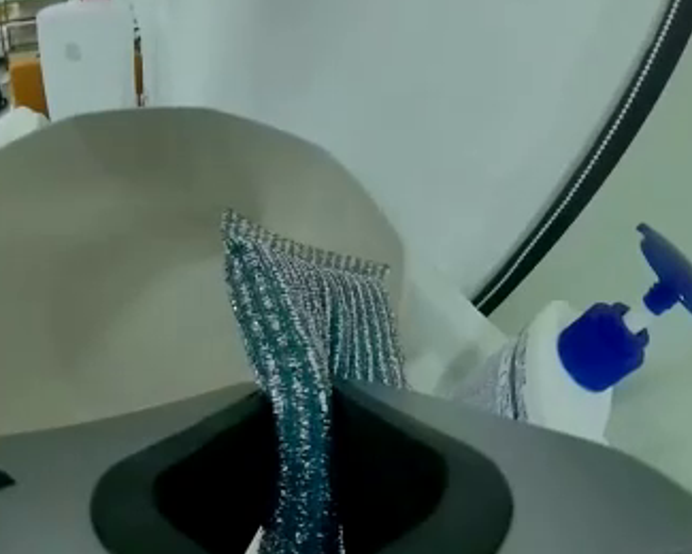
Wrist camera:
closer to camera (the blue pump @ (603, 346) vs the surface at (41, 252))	the blue pump @ (603, 346)
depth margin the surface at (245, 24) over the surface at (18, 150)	20.9 centimetres
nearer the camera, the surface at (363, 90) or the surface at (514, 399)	the surface at (514, 399)
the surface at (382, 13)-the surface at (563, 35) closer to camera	the surface at (563, 35)
